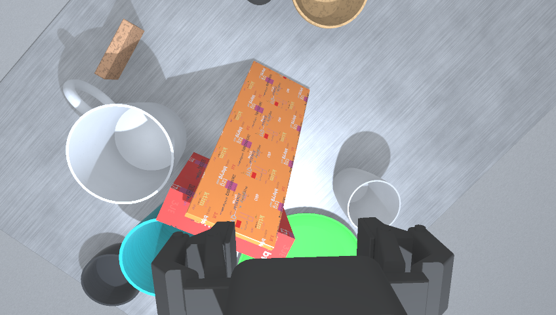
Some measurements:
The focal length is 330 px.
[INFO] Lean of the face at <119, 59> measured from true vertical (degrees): 0
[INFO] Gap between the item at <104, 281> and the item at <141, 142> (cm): 9.8
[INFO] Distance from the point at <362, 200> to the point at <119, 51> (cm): 34.5
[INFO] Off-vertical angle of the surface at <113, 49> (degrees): 90
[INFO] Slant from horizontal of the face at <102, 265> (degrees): 0
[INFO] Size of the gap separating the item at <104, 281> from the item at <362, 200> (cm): 25.9
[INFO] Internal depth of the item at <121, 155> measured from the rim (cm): 10.1
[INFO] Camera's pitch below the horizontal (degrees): 76
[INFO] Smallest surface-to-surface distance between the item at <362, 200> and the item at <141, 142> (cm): 19.0
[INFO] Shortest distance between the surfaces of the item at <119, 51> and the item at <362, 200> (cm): 29.0
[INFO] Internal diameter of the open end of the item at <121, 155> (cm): 9.0
